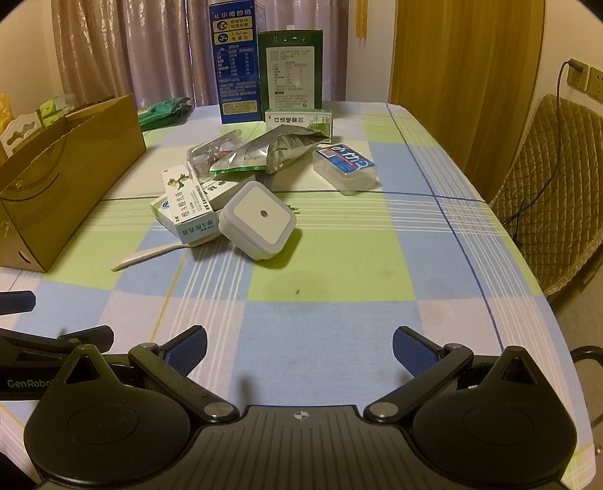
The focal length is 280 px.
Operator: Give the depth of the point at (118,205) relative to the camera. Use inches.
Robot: 13.4
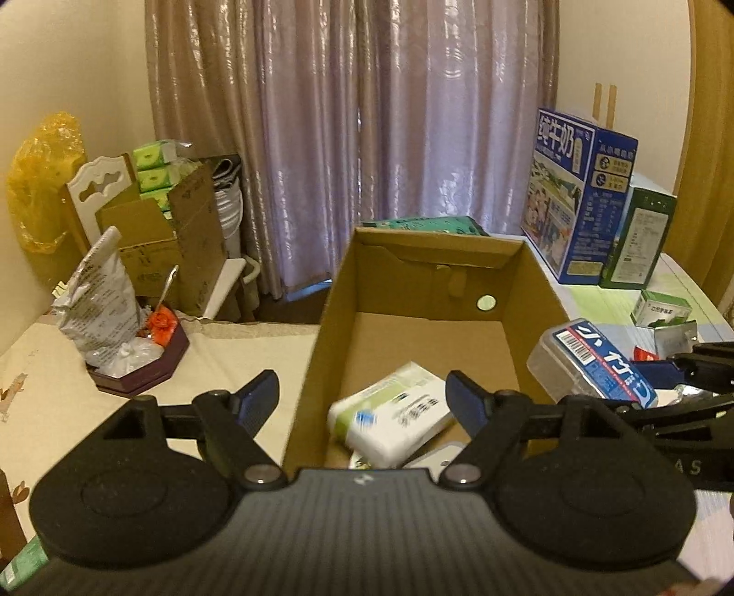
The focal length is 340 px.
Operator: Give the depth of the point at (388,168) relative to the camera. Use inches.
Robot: 51.9
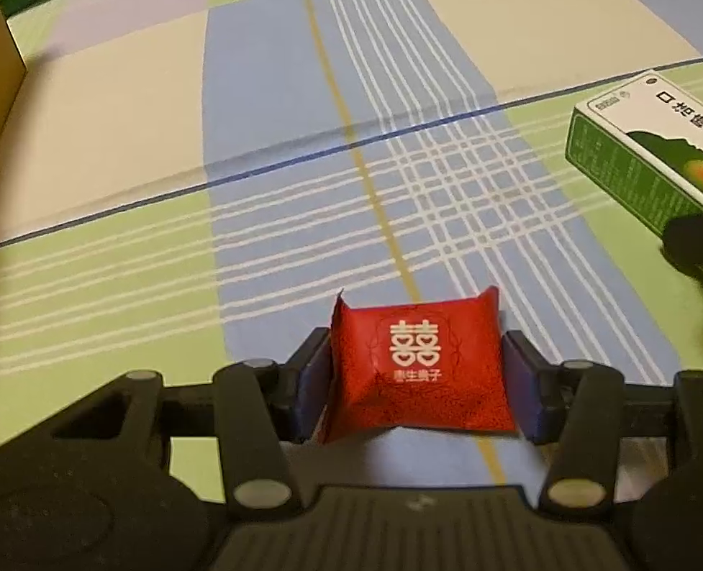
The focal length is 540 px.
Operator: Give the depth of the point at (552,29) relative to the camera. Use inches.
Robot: 10.3
